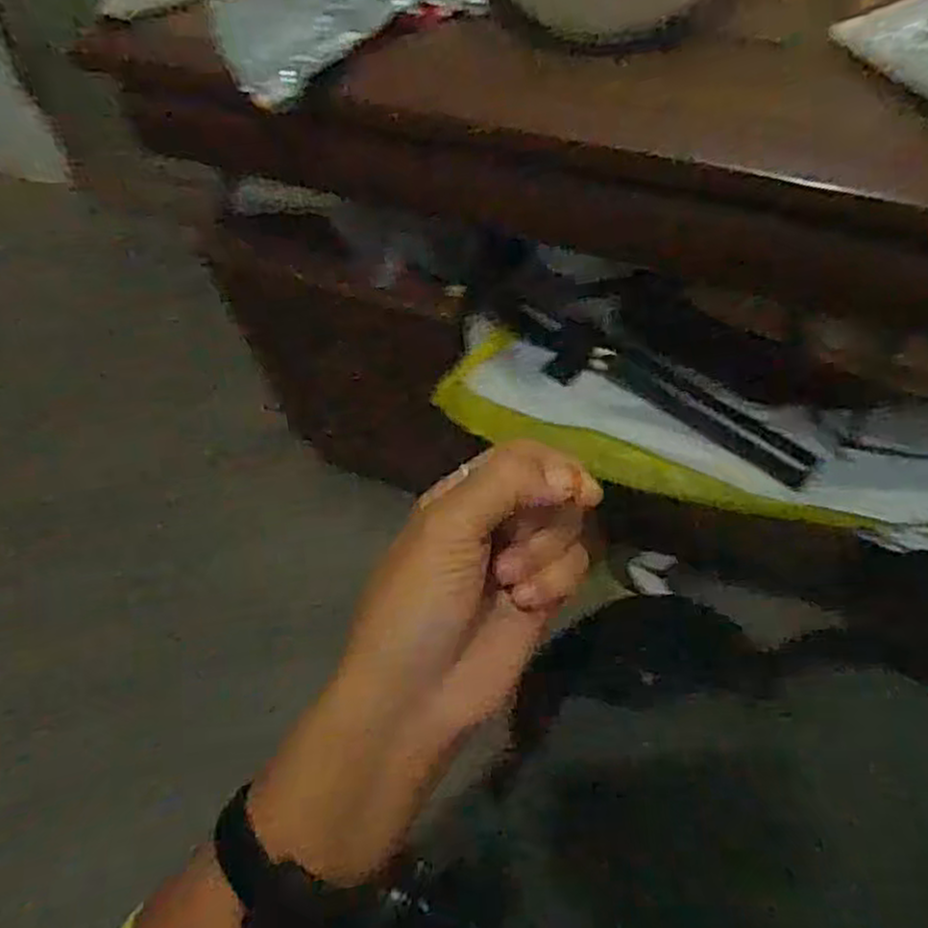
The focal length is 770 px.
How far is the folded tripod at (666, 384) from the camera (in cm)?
74.2
